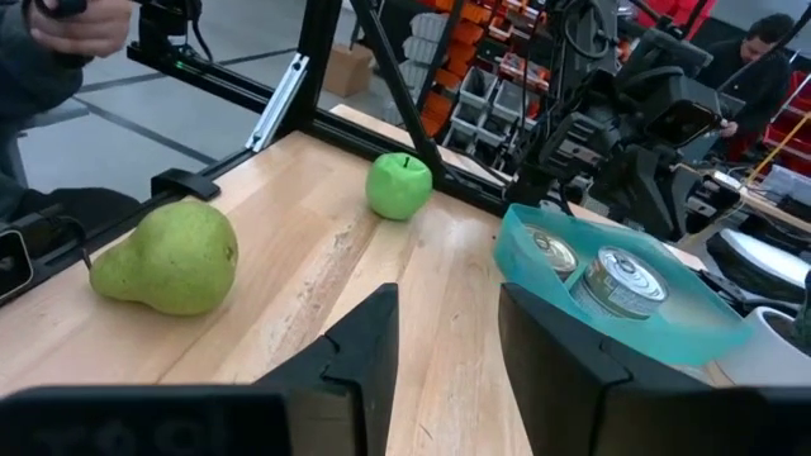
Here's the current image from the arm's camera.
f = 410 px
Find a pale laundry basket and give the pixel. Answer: I'd need a view that shows the pale laundry basket, and this one doesn't.
